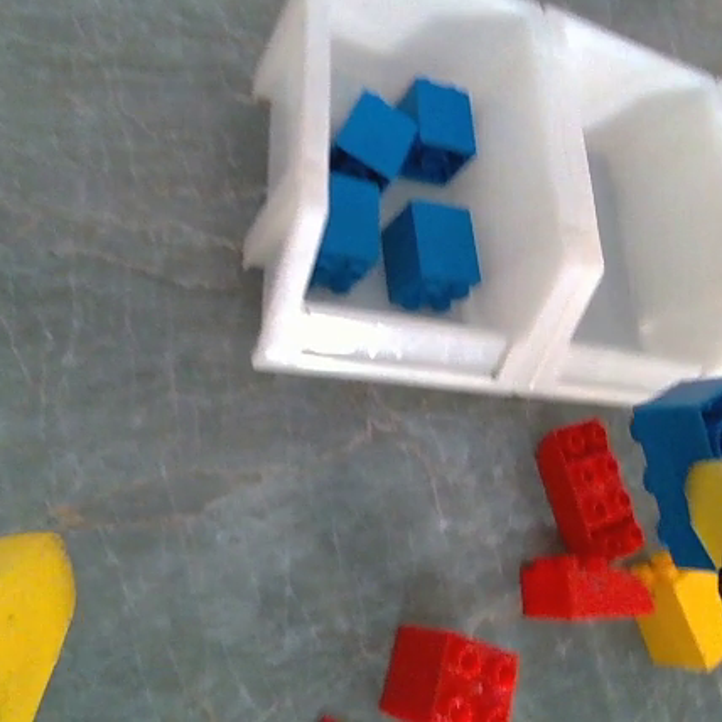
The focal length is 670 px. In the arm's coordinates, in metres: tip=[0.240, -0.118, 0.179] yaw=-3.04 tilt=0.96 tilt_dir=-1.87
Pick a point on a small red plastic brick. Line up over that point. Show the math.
Small red plastic brick: at (446, 675)
Spot straight below the gripper: (161, 587)
Error right in the picture ≈ 0.093 m
Error up in the picture ≈ -0.029 m
Picture right, in the arm's axes = (cos(yaw), sin(yaw)) = (cos(-3.04), sin(-3.04)) = (-0.995, -0.101)
Picture up, in the arm's axes = (-sin(yaw), cos(yaw)) = (0.101, -0.995)
Move = error right · picture right + error up · picture up = 0.093 · (-0.995, -0.101) + (-0.029) · (0.101, -0.995) = (-0.095, 0.019) m
New position = tip + move = (0.240, -0.118) + (-0.095, 0.019) = (0.145, -0.099) m
Length of the move = √((-0.095)² + 0.019²) = 0.097 m
Lined up to begin with (within 0.02 m)? 0.097 ≥ 0.02, so no
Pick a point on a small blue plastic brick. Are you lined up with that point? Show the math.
Small blue plastic brick: at (431, 250)
Spot straight below the gripper: (161, 587)
Error right in the picture ≈ 0.093 m
Error up in the picture ≈ 0.138 m
Picture right, in the arm's axes = (cos(yaw), sin(yaw)) = (cos(-3.04), sin(-3.04)) = (-0.995, -0.101)
Picture up, in the arm's axes = (-sin(yaw), cos(yaw)) = (0.101, -0.995)
Move = error right · picture right + error up · picture up = 0.093 · (-0.995, -0.101) + 0.138 · (0.101, -0.995) = (-0.079, -0.147) m
New position = tip + move = (0.240, -0.118) + (-0.079, -0.147) = (0.161, -0.265) m
Length of the move = √((-0.079)² + (-0.147)²) = 0.167 m
Lined up (within 0.02 m)? 0.167 ≥ 0.02, so no
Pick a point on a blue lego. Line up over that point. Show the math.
Blue lego: at (446, 144)
Spot straight below the gripper: (161, 587)
Error right in the picture ≈ 0.102 m
Error up in the picture ≈ 0.198 m
Picture right, in the arm's axes = (cos(yaw), sin(yaw)) = (cos(-3.04), sin(-3.04)) = (-0.995, -0.101)
Picture up, in the arm's axes = (-sin(yaw), cos(yaw)) = (0.101, -0.995)
Move = error right · picture right + error up · picture up = 0.102 · (-0.995, -0.101) + 0.198 · (0.101, -0.995) = (-0.081, -0.207) m
New position = tip + move = (0.240, -0.118) + (-0.081, -0.207) = (0.159, -0.325) m
Length of the move = √((-0.081)² + (-0.207)²) = 0.222 m
Lined up to begin with (within 0.02 m)? 0.222 ≥ 0.02, so no
